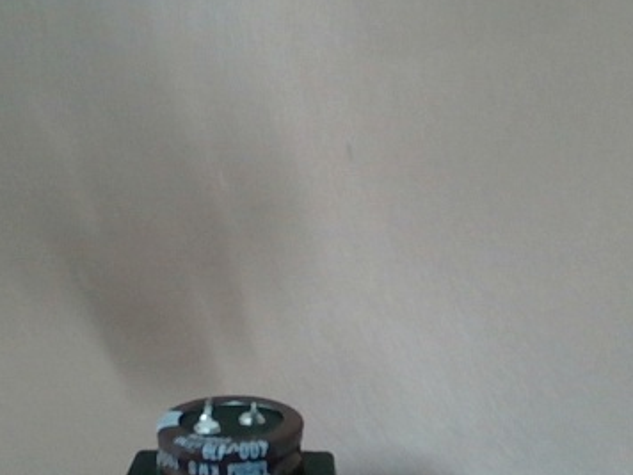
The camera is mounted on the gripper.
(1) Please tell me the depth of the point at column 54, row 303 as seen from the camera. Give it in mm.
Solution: About 206 mm.
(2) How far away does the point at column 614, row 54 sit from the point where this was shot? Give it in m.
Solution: 0.22 m, roughly.
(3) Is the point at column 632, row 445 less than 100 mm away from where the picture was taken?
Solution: No.
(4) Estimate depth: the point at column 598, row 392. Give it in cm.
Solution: Roughly 23 cm from the viewpoint.
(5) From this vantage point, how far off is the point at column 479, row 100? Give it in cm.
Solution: The camera is 21 cm from the point at column 479, row 100.
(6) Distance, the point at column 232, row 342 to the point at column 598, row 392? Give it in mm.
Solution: That's roughly 121 mm.
